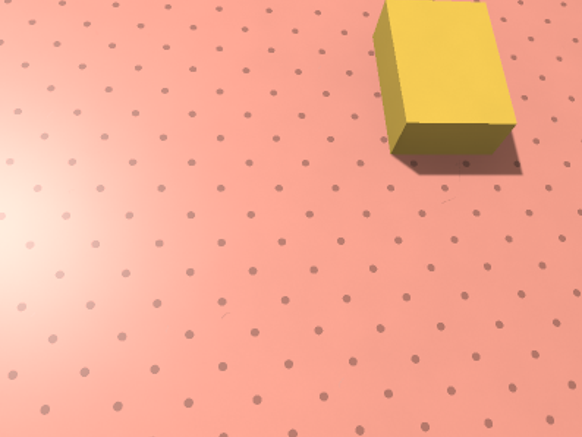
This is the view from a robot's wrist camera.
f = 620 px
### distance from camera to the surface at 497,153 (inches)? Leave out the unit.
11.0

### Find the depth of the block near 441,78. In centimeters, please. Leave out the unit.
26.1

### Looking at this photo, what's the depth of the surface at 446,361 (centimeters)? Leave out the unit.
23.8

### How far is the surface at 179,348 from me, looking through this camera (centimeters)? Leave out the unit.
22.9

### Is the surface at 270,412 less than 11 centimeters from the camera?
nope

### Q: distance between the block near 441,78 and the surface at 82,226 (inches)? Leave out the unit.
6.3

